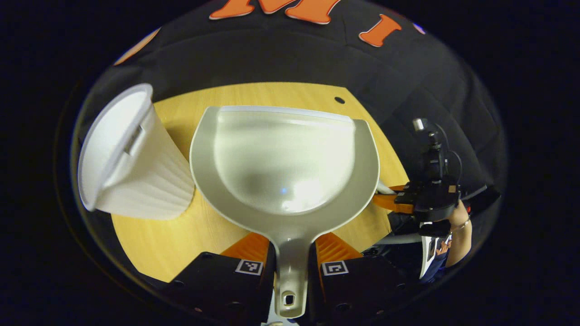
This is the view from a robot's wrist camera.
the surface at (x=219, y=140) z distance from camera: 15.4 cm.
the surface at (x=220, y=163) camera distance: 15.1 cm.
depth to the surface at (x=317, y=259): 7.5 cm.
range to the surface at (x=273, y=244): 9.9 cm.
distance the surface at (x=248, y=185) to the surface at (x=273, y=244): 7.8 cm.
which farther the surface at (x=248, y=185) vs the surface at (x=254, y=240): The surface at (x=248, y=185).
the surface at (x=245, y=251) camera depth: 8.2 cm.
